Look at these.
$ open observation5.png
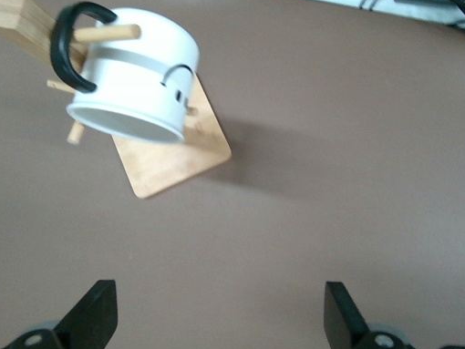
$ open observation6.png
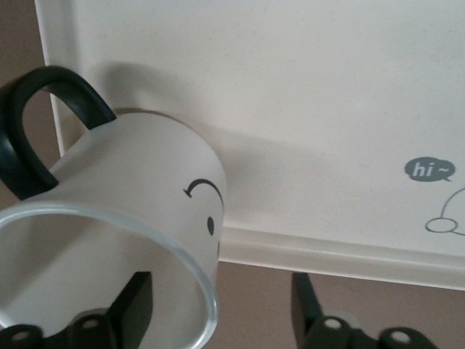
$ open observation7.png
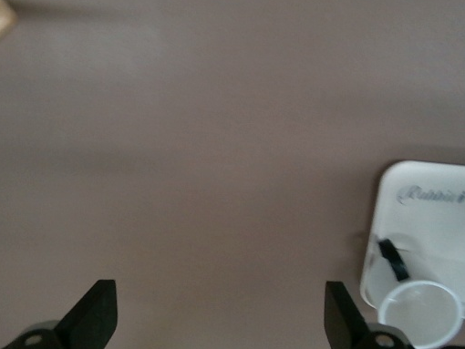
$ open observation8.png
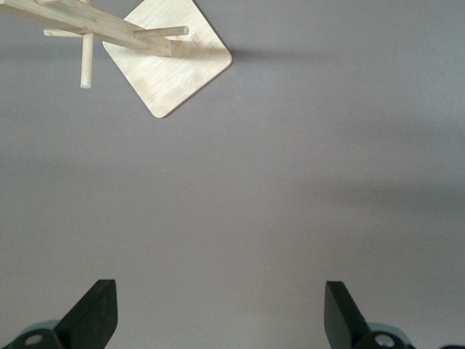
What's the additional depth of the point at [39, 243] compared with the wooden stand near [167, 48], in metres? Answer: 0.16
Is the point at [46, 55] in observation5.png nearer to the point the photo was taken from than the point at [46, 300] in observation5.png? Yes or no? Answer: Yes
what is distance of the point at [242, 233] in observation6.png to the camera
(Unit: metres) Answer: 0.23
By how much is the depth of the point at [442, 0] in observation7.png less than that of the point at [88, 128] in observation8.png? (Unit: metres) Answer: 0.22
